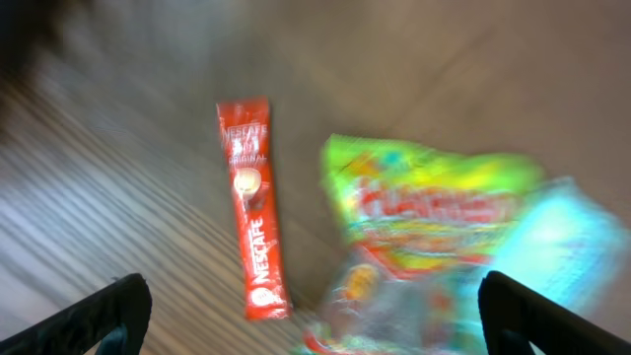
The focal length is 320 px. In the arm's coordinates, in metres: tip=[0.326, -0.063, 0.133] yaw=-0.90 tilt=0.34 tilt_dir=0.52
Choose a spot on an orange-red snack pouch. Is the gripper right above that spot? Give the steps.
Orange-red snack pouch: at (244, 114)
Spot straight below the gripper: (304, 202)
Offset right in the image ≈ -0.041 m
Offset up in the image ≈ 0.062 m
Image right, in the arm's axes = (cos(yaw), sin(yaw)) = (cos(-0.90), sin(-0.90)) = (0.622, -0.783)
Image up, in the arm's axes = (-sin(yaw), cos(yaw)) = (0.783, 0.622)
Move = offset right × image right + offset up × image up = -0.041 × (0.622, -0.783) + 0.062 × (0.783, 0.622) = (0.023, 0.071) m
Goal = tip + move = (0.326, -0.063) + (0.023, 0.071) = (0.349, 0.008) m
Distance to move = √(0.023² + 0.071²) = 0.075 m
Lined up (within 0.02 m)? 0.075 ≥ 0.02, so no
